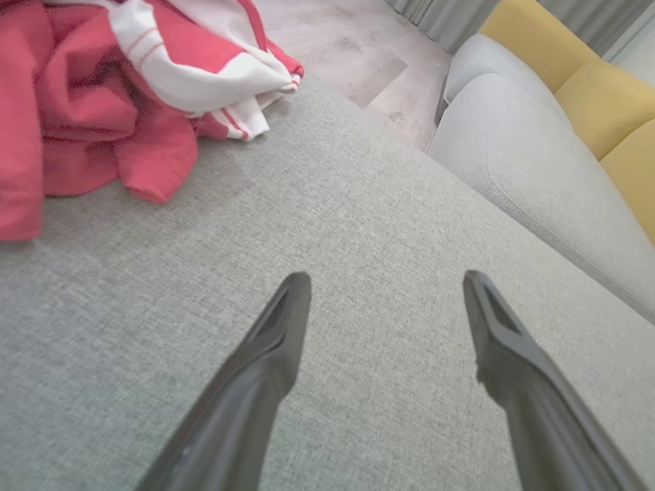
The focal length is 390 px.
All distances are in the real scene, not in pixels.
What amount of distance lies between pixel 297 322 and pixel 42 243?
111 mm

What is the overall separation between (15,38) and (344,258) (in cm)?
15.3

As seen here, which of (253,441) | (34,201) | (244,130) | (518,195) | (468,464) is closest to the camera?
(253,441)

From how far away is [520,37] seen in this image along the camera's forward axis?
2.329 metres

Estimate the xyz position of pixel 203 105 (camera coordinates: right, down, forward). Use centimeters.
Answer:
(-5.0, -5.7, 16.6)

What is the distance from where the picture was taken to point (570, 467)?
5.2 centimetres

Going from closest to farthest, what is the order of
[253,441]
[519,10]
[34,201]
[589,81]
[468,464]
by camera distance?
[253,441]
[34,201]
[468,464]
[589,81]
[519,10]

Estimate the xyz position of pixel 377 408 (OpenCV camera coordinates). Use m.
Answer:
(0.021, 0.069, 0.161)

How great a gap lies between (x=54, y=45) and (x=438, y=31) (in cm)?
366.5

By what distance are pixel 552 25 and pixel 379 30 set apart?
1.108 metres

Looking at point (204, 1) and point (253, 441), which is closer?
point (253, 441)

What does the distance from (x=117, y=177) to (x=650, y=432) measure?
35.6cm

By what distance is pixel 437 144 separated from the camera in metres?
1.055

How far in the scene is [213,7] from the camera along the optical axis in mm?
183

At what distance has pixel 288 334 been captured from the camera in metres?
0.087

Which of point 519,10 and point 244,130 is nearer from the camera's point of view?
point 244,130

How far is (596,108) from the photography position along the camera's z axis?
5.407 feet

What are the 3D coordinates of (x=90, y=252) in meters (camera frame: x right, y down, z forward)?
(-0.087, 0.003, 0.155)

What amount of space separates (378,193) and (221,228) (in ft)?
0.399

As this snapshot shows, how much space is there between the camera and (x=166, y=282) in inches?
6.27

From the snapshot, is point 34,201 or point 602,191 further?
point 602,191

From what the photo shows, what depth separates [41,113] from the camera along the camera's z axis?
5.65 inches

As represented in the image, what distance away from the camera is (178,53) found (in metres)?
0.161
